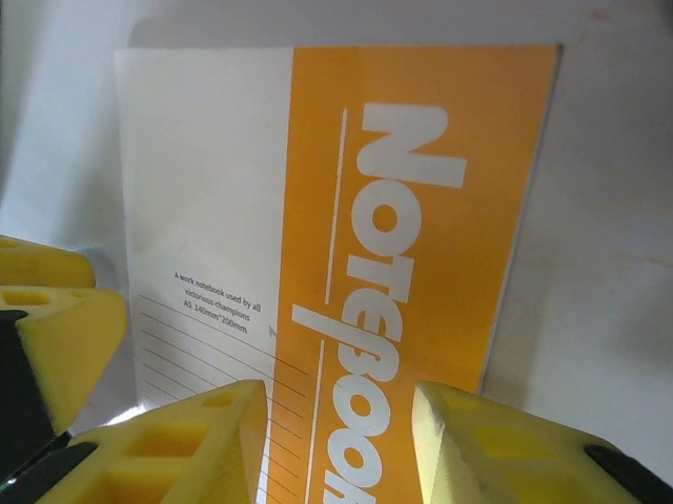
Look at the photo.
- What is the depth value of the surface at [192, 224]? Report lengths in millimetres. Digits only.
= 142
- Depth reading at the surface at [327, 98]? Report lengths in millimetres. Digits only.
= 104
- In this picture, how far from the camera is the surface at [88, 184]? Report lengths in millimetres. Digits only.
= 172
- How far apart, point to point, are the surface at [43, 329] and the surface at [192, 224]? Report lengths in millimetres. Digits only.
= 55
- Guess how far the surface at [210, 255] is from the lens. Report lengths in millimetres. Digits only.
= 140
- depth of the surface at [78, 213] relative to the surface at [43, 329], how much more
Report lengths in millimetres. Digits only.
= 81
- Where along the depth axis is the surface at [570, 83], counting from the camera? Report lengths in millimetres. Digits only.
= 77
